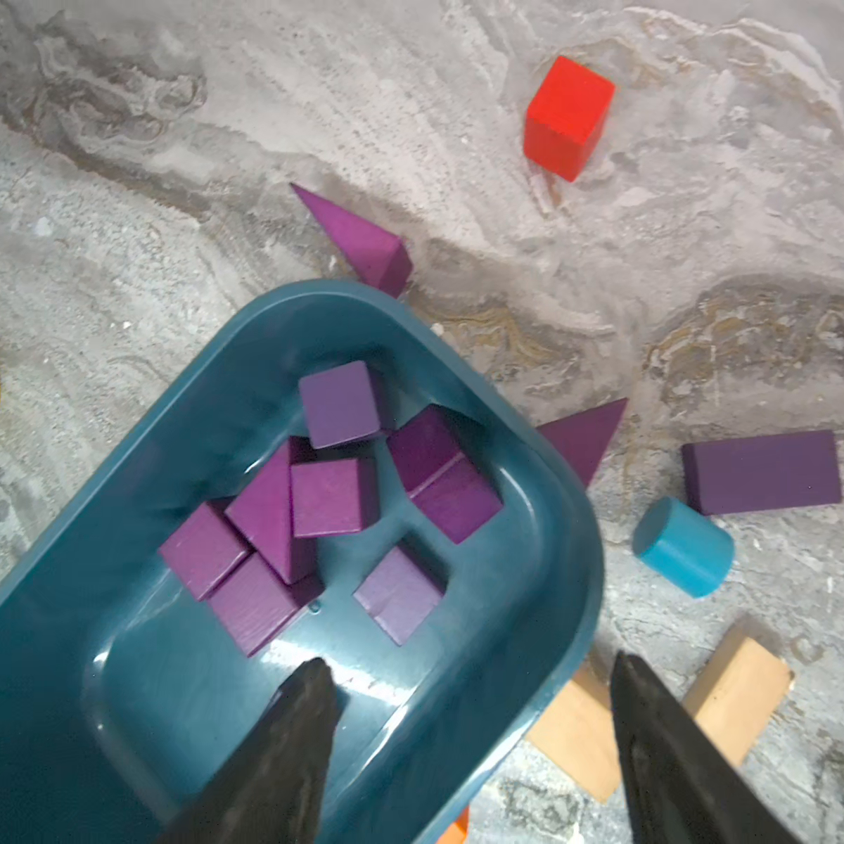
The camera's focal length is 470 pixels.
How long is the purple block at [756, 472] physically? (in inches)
2.5
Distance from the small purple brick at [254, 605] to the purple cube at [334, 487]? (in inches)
2.2
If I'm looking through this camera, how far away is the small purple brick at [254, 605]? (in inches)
7.9
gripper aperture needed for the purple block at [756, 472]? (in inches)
1.2
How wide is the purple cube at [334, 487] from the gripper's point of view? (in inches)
1.4
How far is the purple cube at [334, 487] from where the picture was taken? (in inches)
8.0
